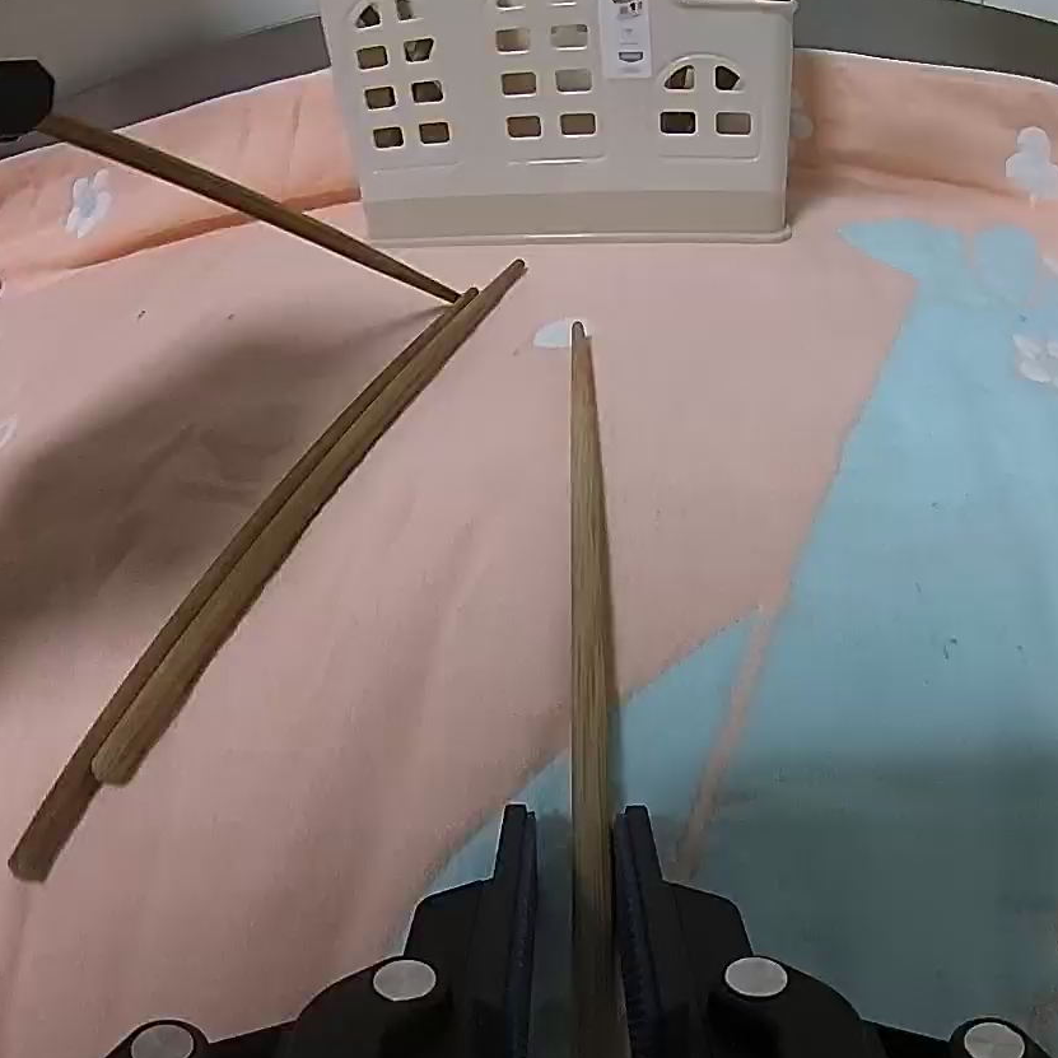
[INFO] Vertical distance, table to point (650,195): 2 cm
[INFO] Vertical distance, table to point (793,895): 0 cm
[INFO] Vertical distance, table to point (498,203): 2 cm
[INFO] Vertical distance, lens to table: 12 cm
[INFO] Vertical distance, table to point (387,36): 10 cm
